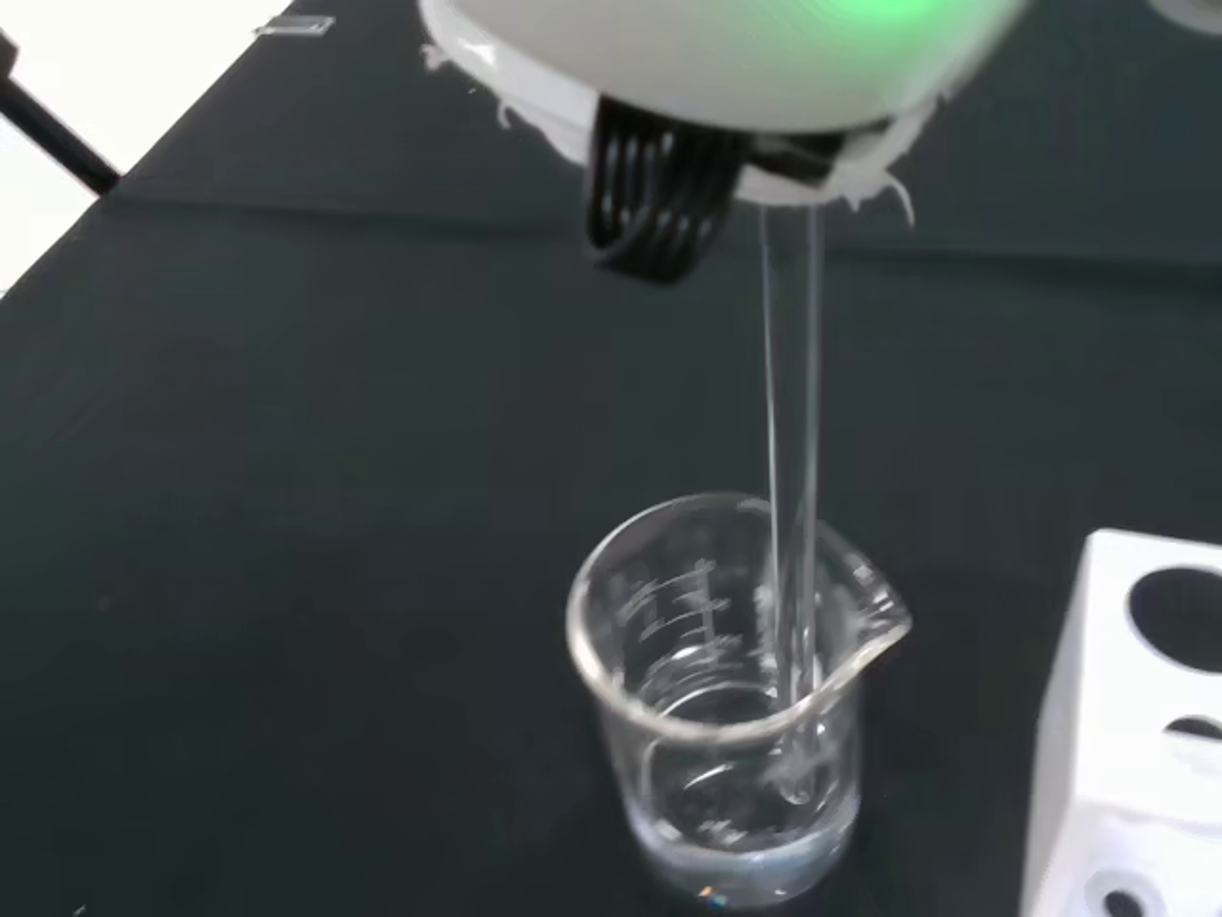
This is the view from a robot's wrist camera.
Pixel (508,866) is 0.0 cm above the work surface.
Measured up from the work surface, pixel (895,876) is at 0.0 cm.
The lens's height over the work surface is 31.0 cm.
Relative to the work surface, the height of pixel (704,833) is 4.4 cm.
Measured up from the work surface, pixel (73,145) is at 1.7 cm.
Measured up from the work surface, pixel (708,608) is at 5.8 cm.
